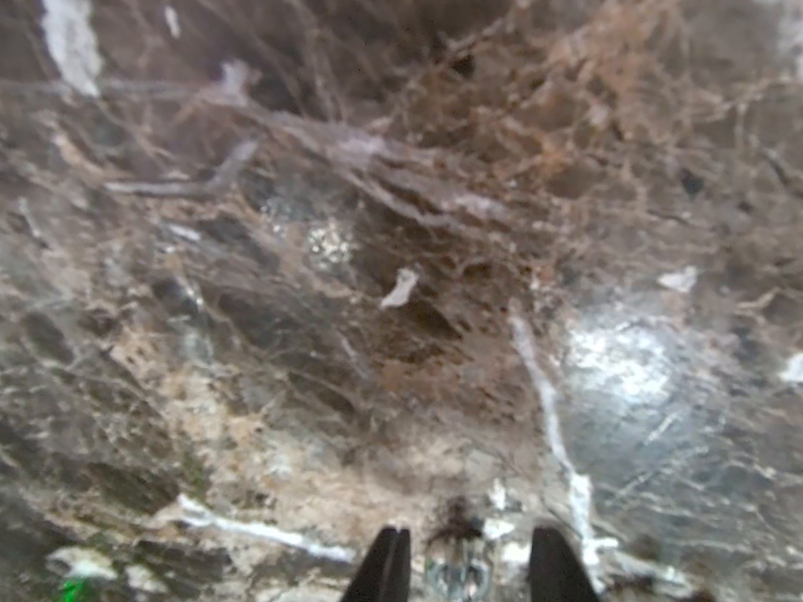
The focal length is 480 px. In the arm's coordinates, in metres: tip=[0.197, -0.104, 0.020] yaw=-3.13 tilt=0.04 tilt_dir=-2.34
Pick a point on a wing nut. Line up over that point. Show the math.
Wing nut: pixel (457, 578)
Where the gripper would land: (468, 498)
Gap right in the picture ≈ -0.003 m
Gap up in the picture ≈ -0.026 m
Picture right, in the arm's axes = (cos(yaw), sin(yaw)) = (cos(-3.13), sin(-3.13)) = (-1.000, -0.012)
Picture up, in the arm's axes = (-sin(yaw), cos(yaw)) = (0.012, -1.000)
Move = gap right * picture right + gap up * picture up = -0.003 * (-1.000, -0.012) + (-0.026) * (0.012, -1.000) = (0.003, 0.026) m
New position = tip + move = (0.197, -0.104) + (0.003, 0.026) = (0.200, -0.078) m
Length of the move = sqrt(0.003^2 + 0.026^2) = 0.026 m
Lined up to begin with (within 0.02 m)? 0.026 >= 0.02, so no
